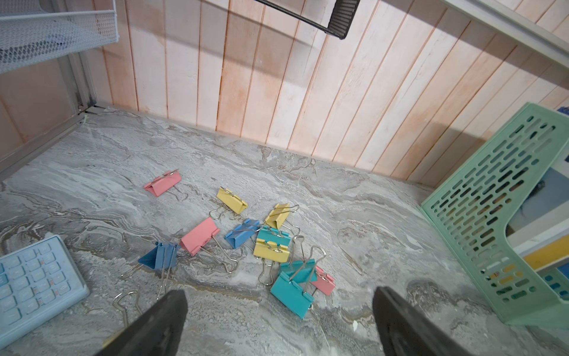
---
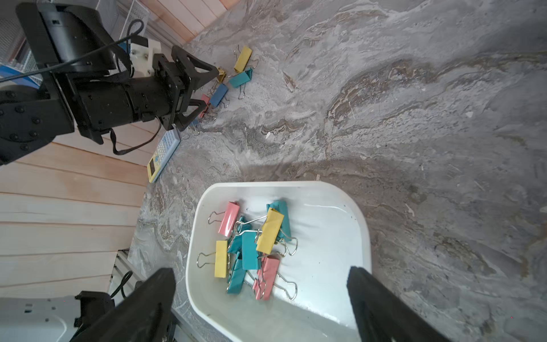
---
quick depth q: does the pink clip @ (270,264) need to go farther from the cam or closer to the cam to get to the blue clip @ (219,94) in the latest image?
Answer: farther
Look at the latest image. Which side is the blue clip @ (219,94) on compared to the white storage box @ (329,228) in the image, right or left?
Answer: left
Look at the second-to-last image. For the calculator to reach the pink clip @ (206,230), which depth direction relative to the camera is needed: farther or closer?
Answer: farther
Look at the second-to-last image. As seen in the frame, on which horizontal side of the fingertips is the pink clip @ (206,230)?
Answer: left
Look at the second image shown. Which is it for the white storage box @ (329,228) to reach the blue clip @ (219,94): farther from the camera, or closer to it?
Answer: farther
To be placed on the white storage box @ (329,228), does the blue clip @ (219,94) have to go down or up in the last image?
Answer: down
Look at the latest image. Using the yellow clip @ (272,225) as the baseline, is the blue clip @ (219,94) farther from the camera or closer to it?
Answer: farther
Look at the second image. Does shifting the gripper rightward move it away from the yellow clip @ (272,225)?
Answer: no
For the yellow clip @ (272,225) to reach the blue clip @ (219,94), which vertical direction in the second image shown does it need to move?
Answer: up
